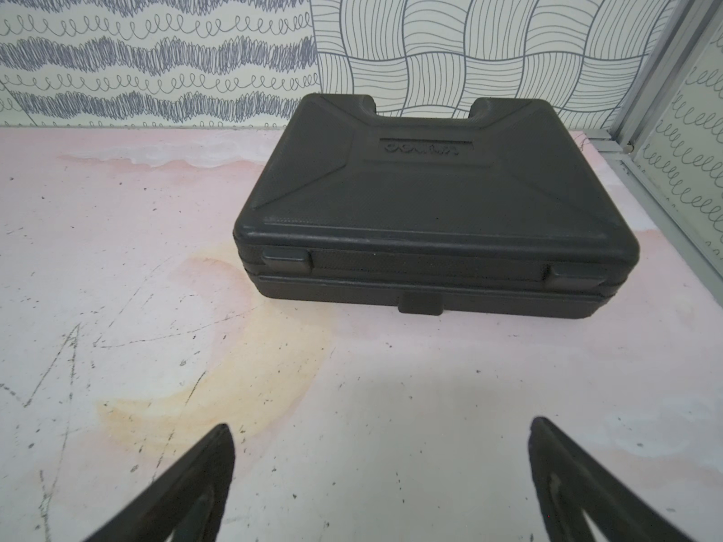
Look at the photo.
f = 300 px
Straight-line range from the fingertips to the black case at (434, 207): 12.4cm.
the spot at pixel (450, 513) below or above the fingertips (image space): Below.
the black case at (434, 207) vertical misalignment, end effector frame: Up: 3.6cm.
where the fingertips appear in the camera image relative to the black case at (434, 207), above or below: Below.
